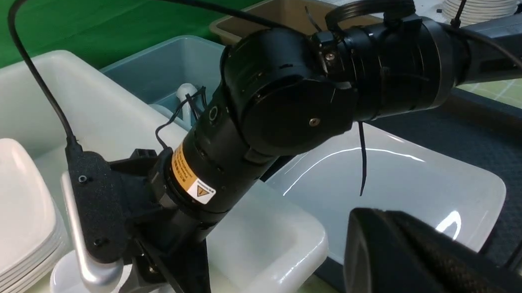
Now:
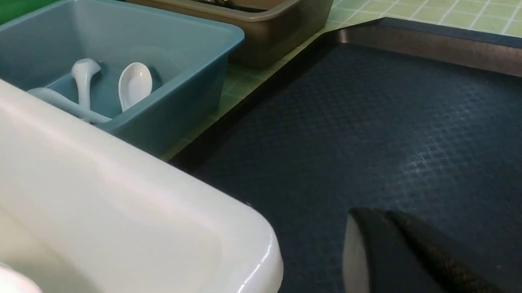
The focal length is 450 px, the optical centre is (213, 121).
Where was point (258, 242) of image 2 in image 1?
[315, 232]
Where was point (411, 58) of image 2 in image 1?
[444, 114]
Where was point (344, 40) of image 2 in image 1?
hidden
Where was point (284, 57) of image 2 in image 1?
hidden
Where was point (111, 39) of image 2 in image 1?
[208, 71]
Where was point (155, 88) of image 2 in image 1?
hidden
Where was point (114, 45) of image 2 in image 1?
[210, 76]
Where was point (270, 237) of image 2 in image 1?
[322, 230]
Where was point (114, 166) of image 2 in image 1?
hidden
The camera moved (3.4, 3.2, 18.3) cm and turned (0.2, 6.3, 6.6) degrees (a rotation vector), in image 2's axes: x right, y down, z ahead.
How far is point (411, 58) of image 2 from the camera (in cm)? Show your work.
Same point in image 1: (444, 114)
Lens distortion: small
Corrected for the turn = (444, 114) rotated by (-0.2, -6.3, -6.6) degrees = (383, 93)
Disparity in y = 93 - 58 = 35 px
Pixels from centre = 93 - 121 = -28 px
Depth = (focal length * move down - pixels from centre * move ahead) / disparity = (450 * 3.2 - (-28) * 18.3) / 35 = (1440 - (-512.4)) / 35 = 1952.4 / 35 = 55.8 cm
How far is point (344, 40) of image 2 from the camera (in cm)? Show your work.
Same point in image 1: hidden, so can't triangulate
Estimated depth: about 61.5 cm
